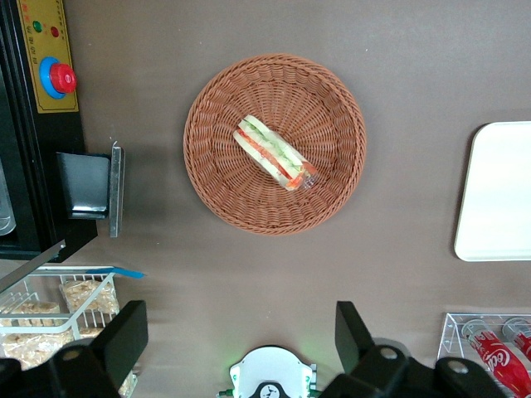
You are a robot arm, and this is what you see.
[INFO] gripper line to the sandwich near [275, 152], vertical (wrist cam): Up by 0.073 metres
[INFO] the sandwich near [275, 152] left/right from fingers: Right by 0.025 metres
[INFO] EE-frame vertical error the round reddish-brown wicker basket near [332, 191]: Up by 0.007 metres
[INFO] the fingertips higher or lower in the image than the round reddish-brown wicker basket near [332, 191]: Lower
